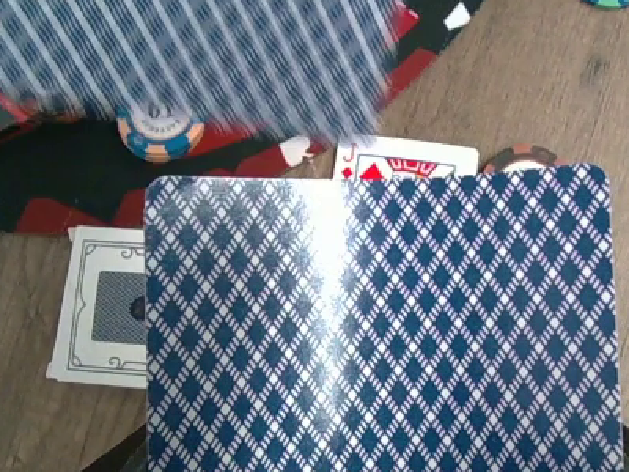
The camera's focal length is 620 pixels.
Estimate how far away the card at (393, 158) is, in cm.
27.1
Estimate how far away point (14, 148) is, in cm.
28.3
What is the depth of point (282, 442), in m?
0.07
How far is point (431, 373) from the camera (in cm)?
7.4
